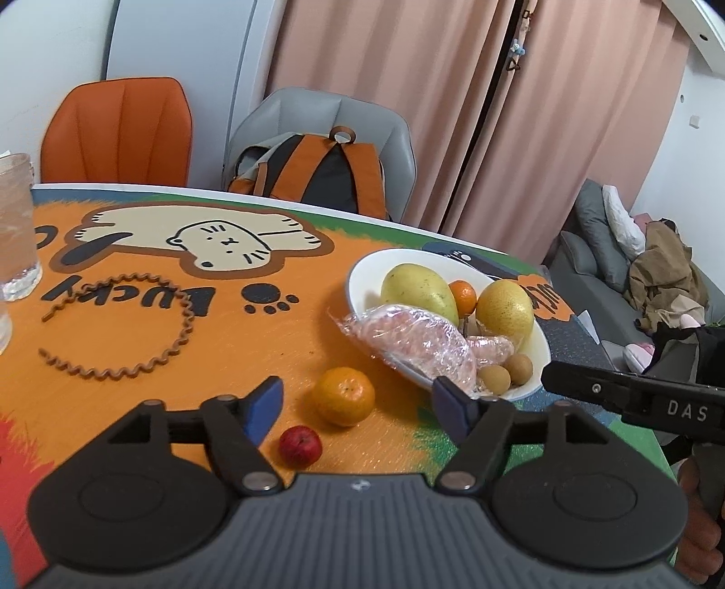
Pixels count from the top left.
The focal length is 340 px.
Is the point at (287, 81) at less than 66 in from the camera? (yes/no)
yes
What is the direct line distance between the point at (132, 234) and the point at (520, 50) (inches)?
Roughly 66.4 in.
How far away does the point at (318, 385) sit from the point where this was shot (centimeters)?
Depth: 21.0 cm.
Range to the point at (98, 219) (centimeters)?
Roughly 33.1 cm from the viewpoint.
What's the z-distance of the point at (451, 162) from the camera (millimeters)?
Estimated at 1483 mm.
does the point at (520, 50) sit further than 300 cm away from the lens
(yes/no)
no
